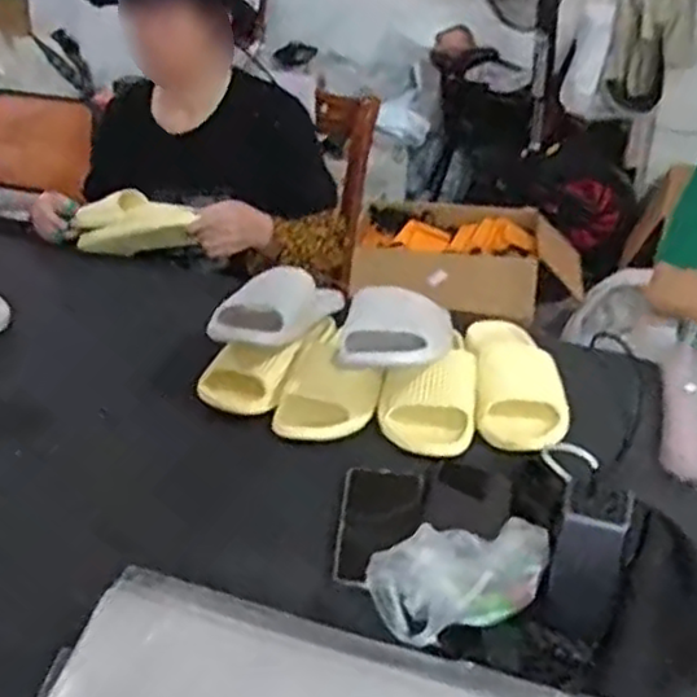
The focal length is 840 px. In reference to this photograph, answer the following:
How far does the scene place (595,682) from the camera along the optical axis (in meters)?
0.645

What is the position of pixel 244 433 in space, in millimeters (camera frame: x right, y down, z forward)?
(-117, 95, 940)

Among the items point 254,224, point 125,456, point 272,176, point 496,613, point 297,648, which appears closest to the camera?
point 297,648

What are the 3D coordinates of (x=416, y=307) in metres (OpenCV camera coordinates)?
(0.082, -0.050, 1.016)

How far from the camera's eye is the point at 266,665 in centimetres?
59.6

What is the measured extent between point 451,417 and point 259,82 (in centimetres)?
96.4

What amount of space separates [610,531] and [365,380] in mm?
375

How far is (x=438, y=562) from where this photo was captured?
0.653 metres

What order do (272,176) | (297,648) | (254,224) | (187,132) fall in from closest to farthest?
(297,648)
(254,224)
(187,132)
(272,176)

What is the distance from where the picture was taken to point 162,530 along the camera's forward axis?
0.869 meters

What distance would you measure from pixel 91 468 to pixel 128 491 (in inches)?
1.78

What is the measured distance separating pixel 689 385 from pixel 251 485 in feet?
1.718

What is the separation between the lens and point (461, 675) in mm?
608

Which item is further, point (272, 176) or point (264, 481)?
point (272, 176)

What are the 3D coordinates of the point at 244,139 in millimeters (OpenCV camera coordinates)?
(-211, -423, 1682)

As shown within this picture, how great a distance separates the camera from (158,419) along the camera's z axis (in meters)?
0.906

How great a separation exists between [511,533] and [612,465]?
22.5cm

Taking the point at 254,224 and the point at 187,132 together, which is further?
the point at 187,132

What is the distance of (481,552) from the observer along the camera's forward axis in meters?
0.697

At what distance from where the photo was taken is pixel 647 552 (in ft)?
2.467

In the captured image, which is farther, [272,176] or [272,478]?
[272,176]

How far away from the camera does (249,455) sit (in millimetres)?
923

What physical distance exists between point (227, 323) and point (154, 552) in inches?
11.10
